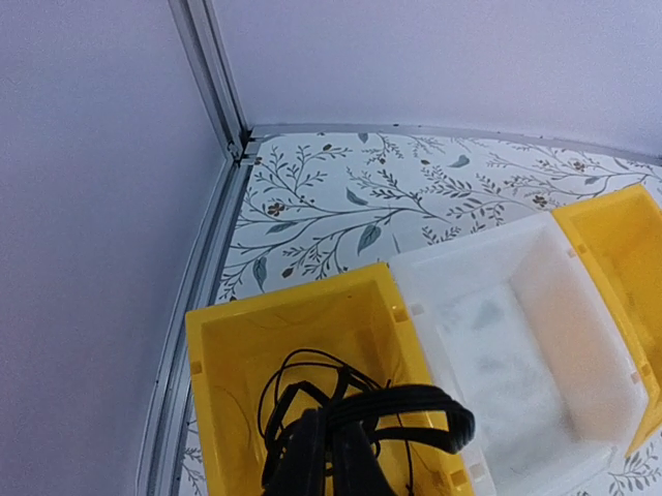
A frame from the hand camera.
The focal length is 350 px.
How much distance separates the camera from the bin floor at (243, 357)?
About 22.9 centimeters.

Is it more than 10 centimeters from the camera to the spot at pixel (130, 442)?
Yes.

How far back from the lens is the spot at pixel (447, 337)?
Estimated at 24.3 centimeters.

Range to the spot at pixel (196, 332)?
Approximately 18.1 centimeters.

How far apart are the bin floor at (243, 357) and the spot at pixel (52, 181) in real space, point to point?
Looks like 17.3 centimeters.

Check whether the distance from the camera to the spot at pixel (66, 119) is below 38 centimeters.
Yes.

For this image, determine the depth of the spot at pixel (350, 25).
Around 30.0 centimeters.

9 centimeters: is the spot at pixel (52, 181) farther than that from the camera?
Yes.

